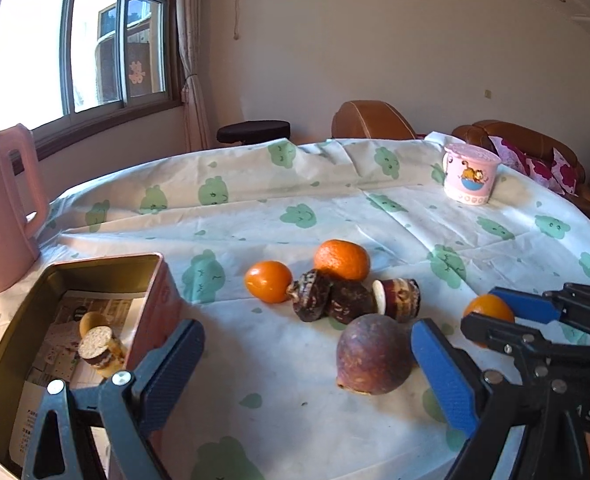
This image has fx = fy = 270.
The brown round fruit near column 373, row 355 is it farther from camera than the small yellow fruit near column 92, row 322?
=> No
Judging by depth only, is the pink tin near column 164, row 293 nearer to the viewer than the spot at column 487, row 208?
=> Yes
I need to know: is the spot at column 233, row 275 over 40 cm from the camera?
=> No
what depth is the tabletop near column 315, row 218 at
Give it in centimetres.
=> 33.2
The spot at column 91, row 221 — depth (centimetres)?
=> 31.8
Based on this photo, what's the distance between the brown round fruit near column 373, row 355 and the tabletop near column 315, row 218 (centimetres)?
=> 22.4
